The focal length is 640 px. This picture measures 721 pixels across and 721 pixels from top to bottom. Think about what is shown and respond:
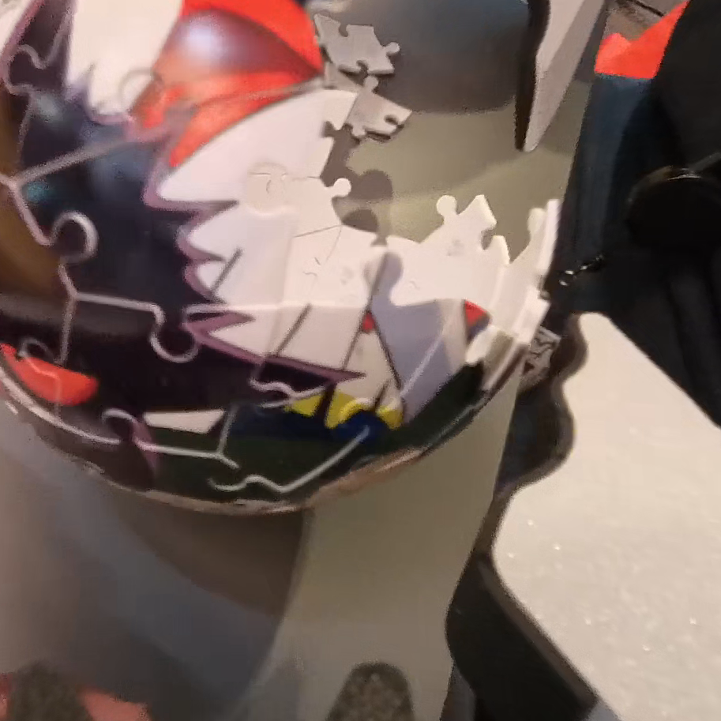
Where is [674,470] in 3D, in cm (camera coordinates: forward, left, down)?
(9.3, -3.8, 1.4)

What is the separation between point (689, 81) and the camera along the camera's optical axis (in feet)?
0.919

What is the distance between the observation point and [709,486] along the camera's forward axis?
92 millimetres

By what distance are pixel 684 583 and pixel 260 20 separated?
0.079m

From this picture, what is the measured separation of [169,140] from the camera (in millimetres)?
74

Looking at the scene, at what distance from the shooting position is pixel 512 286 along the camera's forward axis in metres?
0.107

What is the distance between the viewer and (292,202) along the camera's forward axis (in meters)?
0.078

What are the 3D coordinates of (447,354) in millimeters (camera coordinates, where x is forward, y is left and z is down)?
(97, -11, -1)

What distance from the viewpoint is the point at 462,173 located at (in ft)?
0.905

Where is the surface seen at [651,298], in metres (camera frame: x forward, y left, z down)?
(0.285, -0.108, -0.026)

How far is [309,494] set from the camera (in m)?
0.107

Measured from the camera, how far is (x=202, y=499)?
4.13 inches

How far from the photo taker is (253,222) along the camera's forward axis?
0.077 metres
